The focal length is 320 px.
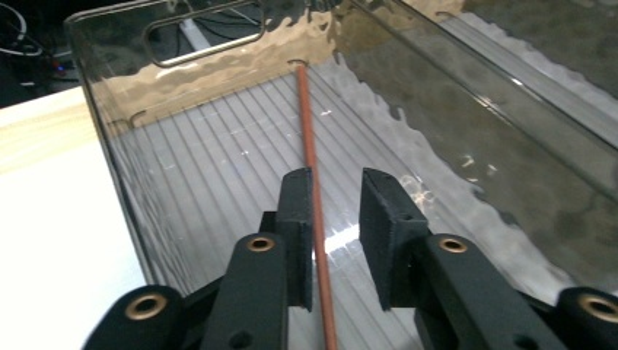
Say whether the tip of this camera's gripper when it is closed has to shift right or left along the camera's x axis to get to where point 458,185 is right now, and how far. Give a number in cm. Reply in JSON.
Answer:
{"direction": "right", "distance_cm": 7.6}

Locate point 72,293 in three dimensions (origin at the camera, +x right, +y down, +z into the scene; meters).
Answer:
(-0.123, 0.062, 0.163)

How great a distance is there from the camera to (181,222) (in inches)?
7.30

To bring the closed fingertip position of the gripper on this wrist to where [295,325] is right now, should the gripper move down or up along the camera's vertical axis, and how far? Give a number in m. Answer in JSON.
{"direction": "down", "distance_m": 0.067}

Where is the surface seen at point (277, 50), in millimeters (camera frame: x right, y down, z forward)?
(-25, -100, 253)

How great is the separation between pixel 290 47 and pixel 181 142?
0.116m

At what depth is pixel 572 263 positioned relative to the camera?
0.545ft

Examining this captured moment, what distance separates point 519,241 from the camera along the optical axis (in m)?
0.169

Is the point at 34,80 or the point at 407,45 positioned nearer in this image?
the point at 407,45

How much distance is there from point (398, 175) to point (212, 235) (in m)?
0.122

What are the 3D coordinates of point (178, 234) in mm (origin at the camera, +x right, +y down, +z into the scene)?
(-75, 34, 181)

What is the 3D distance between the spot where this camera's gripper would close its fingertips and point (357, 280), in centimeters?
7.7

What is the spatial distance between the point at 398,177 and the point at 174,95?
6.70 inches

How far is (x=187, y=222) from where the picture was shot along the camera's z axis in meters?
0.185

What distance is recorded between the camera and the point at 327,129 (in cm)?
22.9

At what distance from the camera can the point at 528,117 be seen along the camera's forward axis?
0.503 ft

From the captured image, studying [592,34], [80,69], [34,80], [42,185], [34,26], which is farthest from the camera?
[34,26]

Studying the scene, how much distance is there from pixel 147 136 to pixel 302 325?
163 millimetres

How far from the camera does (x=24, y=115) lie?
9.60 inches

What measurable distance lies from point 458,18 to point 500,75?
211 millimetres

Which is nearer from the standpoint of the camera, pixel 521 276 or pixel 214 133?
pixel 521 276

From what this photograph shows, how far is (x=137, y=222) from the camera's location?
0.096 meters

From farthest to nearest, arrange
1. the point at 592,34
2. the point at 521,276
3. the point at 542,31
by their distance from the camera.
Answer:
the point at 542,31, the point at 592,34, the point at 521,276

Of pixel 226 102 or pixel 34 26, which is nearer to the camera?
pixel 226 102

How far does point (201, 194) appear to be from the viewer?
19.6cm

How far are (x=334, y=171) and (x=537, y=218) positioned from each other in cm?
11.2

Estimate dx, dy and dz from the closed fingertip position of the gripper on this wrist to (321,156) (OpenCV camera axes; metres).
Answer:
(-0.001, -0.020, 0.102)
